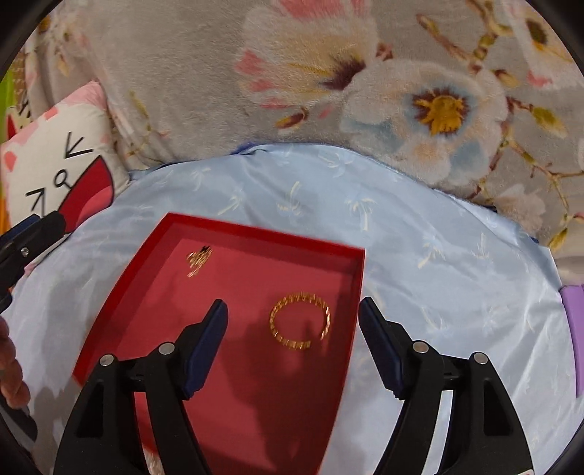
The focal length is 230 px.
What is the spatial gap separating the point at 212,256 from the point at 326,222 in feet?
0.47

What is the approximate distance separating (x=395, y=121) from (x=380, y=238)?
0.478 feet

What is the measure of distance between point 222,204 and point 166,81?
23.0cm

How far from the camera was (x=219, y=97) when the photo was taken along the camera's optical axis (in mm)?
264

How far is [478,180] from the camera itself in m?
0.24

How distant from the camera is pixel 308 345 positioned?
19.8cm

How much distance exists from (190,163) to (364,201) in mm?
311

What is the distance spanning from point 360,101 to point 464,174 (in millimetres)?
181

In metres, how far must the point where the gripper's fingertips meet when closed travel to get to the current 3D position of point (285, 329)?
0.09

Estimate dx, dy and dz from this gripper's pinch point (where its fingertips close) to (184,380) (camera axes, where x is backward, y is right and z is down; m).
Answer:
(0.068, -0.039, 0.010)

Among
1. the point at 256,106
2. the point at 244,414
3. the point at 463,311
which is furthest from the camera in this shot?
the point at 256,106

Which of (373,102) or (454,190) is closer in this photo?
(373,102)

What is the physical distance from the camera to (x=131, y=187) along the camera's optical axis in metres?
0.36

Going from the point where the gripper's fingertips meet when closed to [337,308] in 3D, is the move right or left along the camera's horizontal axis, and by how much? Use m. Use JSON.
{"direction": "right", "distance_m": 0.044}

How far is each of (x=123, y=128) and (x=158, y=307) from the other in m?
0.44

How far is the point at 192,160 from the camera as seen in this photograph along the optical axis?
1.262ft

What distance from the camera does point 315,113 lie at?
0.841 ft

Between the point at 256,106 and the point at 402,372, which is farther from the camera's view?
the point at 256,106

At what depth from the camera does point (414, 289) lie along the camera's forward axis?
0.22m

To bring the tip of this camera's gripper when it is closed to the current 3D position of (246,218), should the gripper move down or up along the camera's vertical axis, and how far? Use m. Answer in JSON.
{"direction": "up", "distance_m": 0.072}

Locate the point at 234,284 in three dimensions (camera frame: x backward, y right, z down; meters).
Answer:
(-0.243, -0.066, 0.043)

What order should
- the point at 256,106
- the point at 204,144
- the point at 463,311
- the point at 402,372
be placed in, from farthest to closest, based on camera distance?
the point at 204,144, the point at 256,106, the point at 463,311, the point at 402,372

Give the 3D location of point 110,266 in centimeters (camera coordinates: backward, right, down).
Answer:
(-26.1, -28.1, 3.2)

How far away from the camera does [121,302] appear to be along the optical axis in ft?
0.63

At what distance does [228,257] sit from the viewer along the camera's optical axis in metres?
0.27

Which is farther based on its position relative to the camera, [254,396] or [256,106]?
[256,106]

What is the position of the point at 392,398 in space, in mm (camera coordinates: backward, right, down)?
(-159, 92, 141)
